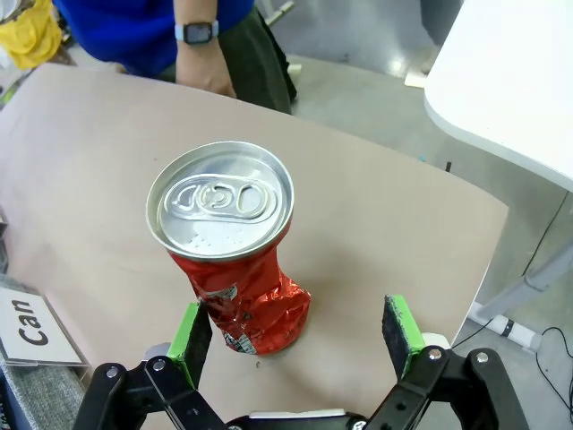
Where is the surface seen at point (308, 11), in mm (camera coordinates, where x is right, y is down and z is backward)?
(159, -1564, -2077)

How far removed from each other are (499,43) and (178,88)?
14.93 inches

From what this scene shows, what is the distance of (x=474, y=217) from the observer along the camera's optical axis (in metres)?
0.20

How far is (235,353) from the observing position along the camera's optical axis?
0.20 meters

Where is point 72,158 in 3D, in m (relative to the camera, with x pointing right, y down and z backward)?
(-0.292, -0.085, -0.370)

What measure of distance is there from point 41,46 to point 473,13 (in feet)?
8.32

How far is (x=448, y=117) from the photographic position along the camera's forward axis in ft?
0.80

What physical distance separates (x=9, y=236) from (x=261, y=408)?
0.44 metres

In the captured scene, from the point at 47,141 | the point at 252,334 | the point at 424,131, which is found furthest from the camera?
the point at 424,131

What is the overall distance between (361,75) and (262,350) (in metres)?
1.83

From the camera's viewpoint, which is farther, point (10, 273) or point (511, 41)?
point (10, 273)

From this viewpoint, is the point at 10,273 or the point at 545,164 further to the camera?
the point at 10,273

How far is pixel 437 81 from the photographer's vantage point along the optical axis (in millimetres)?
263

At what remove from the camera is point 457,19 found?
0.30m

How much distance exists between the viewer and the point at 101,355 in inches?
8.88

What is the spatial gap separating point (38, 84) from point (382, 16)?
2.01m

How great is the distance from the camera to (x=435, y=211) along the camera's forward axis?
0.21 m

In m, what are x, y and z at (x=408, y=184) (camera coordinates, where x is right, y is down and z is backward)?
(0.088, -0.026, -0.222)

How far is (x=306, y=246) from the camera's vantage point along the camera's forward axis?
0.728ft

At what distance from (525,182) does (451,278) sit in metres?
1.36

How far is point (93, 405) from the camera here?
70mm

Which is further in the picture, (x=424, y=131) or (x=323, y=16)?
(x=323, y=16)

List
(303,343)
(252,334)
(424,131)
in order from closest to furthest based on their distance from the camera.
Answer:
(252,334) → (303,343) → (424,131)
